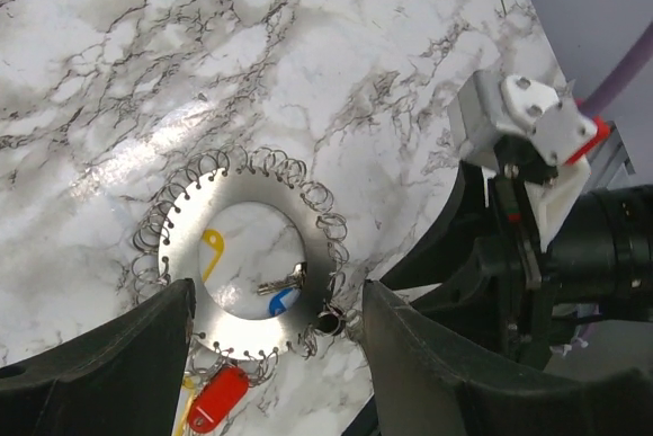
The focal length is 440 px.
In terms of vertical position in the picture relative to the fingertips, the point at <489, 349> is further down.
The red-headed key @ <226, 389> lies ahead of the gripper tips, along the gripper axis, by 2.8 cm.
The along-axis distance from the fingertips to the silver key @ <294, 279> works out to 11.0 cm.
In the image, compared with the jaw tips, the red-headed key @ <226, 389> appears lower.
